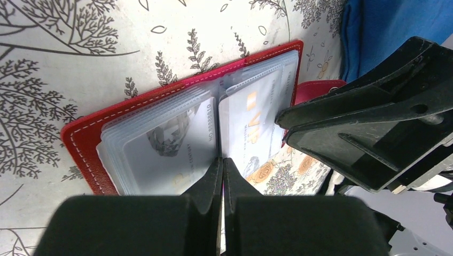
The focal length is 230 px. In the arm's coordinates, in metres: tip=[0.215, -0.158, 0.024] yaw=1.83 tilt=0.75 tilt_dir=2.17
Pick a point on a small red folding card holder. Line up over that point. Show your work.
Small red folding card holder: at (80, 133)
Going straight down, the gripper lands at: (209, 147)
Gap right in the image ≈ -0.066 m
Gap up in the image ≈ 0.048 m
Image right, in the arm's axes = (cos(yaw), sin(yaw)) = (cos(1.83), sin(1.83)) = (-0.256, 0.967)
Image up, in the arm's axes = (-sin(yaw), cos(yaw)) = (-0.967, -0.256)
Move = gap right × image right + gap up × image up = -0.066 × (-0.256, 0.967) + 0.048 × (-0.967, -0.256) = (-0.030, -0.076) m
Target = tip + move = (0.215, -0.158) + (-0.030, -0.076) = (0.185, -0.234) m
Distance to move = √((-0.030)² + (-0.076)²) = 0.082 m
Lined up before the move (within 0.02 m)? 0.082 ≥ 0.02, so no
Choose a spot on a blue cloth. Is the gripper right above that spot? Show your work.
Blue cloth: at (381, 21)
Going straight down, the gripper lands at: (209, 147)
Gap right in the image ≈ 0.158 m
Gap up in the image ≈ 0.066 m
Image right, in the arm's axes = (cos(yaw), sin(yaw)) = (cos(1.83), sin(1.83)) = (-0.256, 0.967)
Image up, in the arm's axes = (-sin(yaw), cos(yaw)) = (-0.967, -0.256)
Move = gap right × image right + gap up × image up = 0.158 × (-0.256, 0.967) + 0.066 × (-0.967, -0.256) = (-0.104, 0.136) m
Target = tip + move = (0.215, -0.158) + (-0.104, 0.136) = (0.111, -0.022) m
Distance to move = √((-0.104)² + 0.136²) = 0.171 m
Lined up (within 0.02 m)? 0.171 ≥ 0.02, so no
